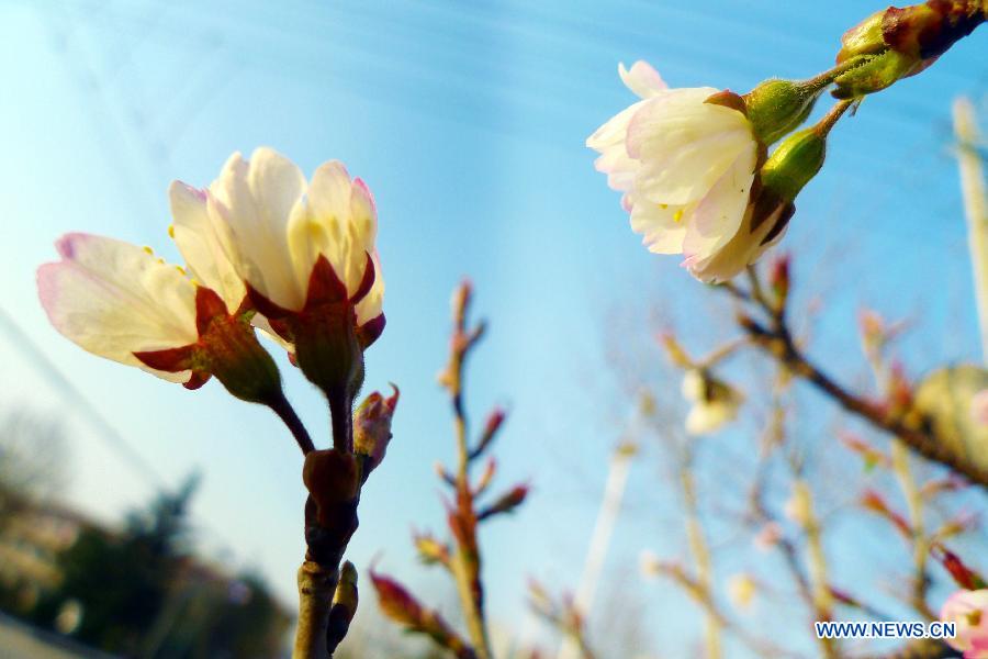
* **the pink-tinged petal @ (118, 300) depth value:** 0.07 meters
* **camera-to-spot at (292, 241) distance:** 0.07 meters
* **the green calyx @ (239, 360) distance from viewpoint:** 0.07 meters
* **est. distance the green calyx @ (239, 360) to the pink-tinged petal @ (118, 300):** 0.01 meters
